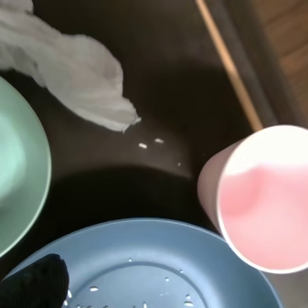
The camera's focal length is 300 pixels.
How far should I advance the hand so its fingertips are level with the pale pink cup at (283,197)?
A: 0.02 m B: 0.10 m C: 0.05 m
B
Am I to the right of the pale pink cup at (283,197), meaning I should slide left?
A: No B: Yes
A
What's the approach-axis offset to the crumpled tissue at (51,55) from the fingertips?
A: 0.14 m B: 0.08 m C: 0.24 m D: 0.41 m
A
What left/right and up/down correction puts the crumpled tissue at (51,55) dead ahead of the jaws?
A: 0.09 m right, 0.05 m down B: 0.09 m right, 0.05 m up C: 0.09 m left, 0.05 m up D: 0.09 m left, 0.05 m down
C
